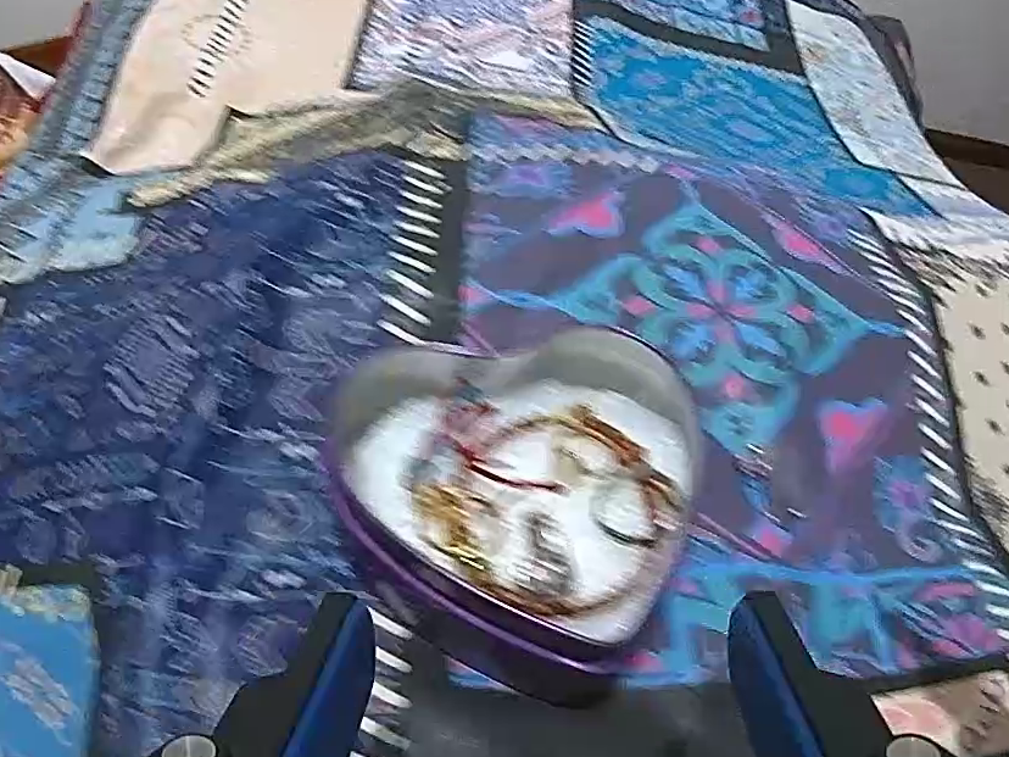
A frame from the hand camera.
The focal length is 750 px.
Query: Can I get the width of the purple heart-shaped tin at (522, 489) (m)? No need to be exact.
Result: The true width of the purple heart-shaped tin at (522, 489) is 0.09 metres.
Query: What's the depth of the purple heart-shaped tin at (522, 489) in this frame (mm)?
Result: From where the picture was taken, the purple heart-shaped tin at (522, 489) is about 186 millimetres away.
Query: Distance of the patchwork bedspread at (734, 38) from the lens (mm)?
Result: The distance from the camera to the patchwork bedspread at (734, 38) is 614 millimetres.
